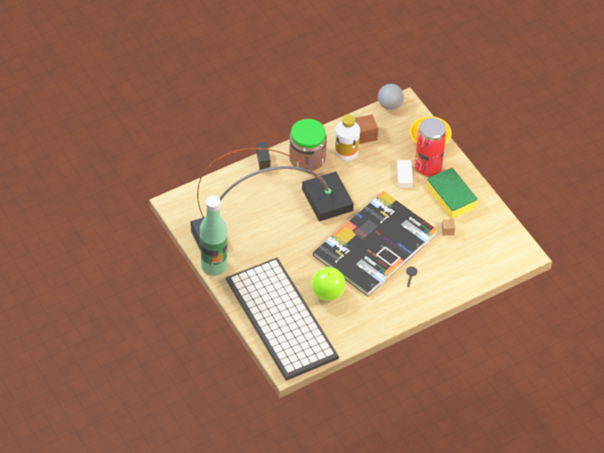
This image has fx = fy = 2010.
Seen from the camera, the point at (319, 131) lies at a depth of 4.65 meters.
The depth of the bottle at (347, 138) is 4.67 meters.
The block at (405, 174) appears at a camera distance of 4.68 meters.
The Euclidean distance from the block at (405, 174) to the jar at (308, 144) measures 0.24 meters.
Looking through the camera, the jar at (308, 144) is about 4.63 meters away.
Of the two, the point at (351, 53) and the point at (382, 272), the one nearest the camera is the point at (382, 272).
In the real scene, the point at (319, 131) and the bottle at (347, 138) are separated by 0.07 meters, point to point.
